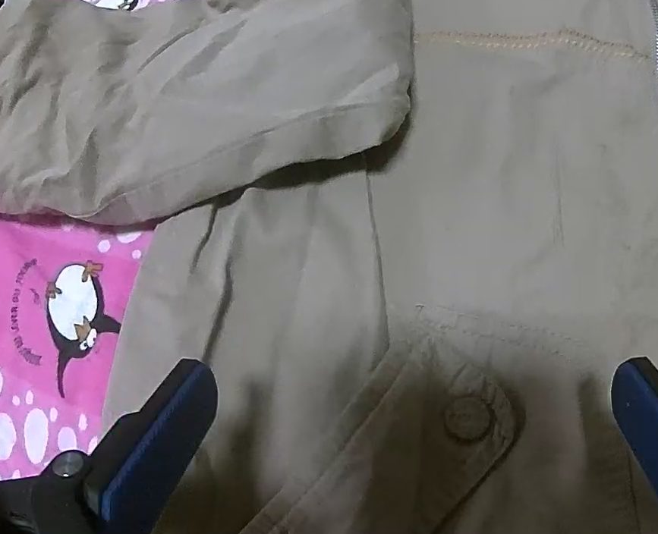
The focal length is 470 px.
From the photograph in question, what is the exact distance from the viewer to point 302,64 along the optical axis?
0.17 metres

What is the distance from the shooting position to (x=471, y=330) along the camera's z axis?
151mm

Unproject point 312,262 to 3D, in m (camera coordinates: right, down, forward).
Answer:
(-0.006, -0.001, 0.164)

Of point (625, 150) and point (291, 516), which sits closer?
point (291, 516)

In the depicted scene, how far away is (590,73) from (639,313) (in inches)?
4.68

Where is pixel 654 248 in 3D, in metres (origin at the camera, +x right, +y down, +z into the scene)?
(0.125, -0.005, 0.149)

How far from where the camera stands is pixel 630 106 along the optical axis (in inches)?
6.86

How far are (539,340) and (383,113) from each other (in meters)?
0.10

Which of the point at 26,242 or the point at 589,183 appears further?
the point at 26,242

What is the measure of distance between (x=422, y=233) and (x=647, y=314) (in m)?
0.09

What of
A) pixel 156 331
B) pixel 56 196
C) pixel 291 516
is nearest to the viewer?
pixel 291 516

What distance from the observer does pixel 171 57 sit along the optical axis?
0.20 m

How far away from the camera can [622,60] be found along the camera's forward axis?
182 mm

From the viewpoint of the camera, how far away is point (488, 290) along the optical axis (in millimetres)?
156

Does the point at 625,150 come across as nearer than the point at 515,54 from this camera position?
Yes

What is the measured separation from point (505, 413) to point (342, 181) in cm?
10.3

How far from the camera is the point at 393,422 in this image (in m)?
0.14

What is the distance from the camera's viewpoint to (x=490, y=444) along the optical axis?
0.443 feet

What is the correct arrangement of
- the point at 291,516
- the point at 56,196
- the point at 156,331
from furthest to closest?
the point at 56,196 → the point at 156,331 → the point at 291,516

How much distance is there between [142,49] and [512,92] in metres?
0.19

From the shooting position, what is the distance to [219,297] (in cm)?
15.9

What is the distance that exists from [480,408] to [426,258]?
5.6 centimetres

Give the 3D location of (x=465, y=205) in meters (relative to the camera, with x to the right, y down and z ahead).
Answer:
(0.051, -0.023, 0.170)
